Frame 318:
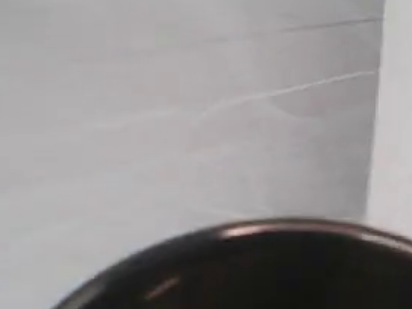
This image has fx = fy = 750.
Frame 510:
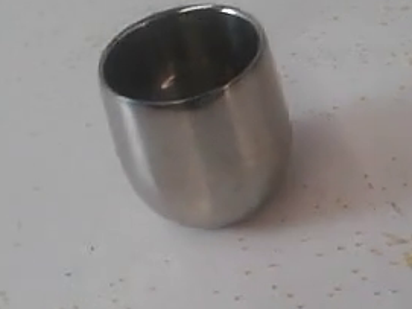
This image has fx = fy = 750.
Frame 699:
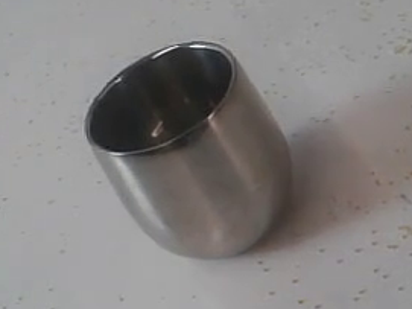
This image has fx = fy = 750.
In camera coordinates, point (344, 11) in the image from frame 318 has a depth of 61.6 centimeters.
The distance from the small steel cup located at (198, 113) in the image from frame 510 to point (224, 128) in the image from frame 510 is 1.3 centimeters.
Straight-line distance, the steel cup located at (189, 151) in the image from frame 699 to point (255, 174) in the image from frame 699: 3.4 centimeters.
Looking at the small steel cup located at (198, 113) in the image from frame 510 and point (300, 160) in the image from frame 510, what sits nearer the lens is the small steel cup located at (198, 113) in the image from frame 510.
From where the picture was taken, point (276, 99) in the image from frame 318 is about 63.8 centimeters away.
